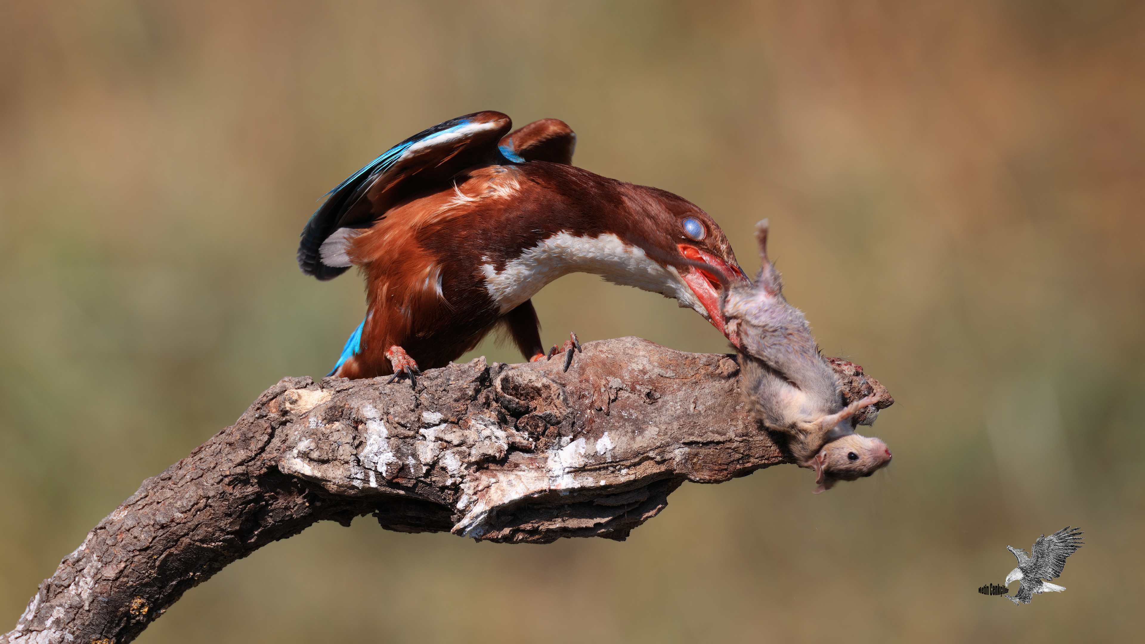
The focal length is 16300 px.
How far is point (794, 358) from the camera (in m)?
6.037
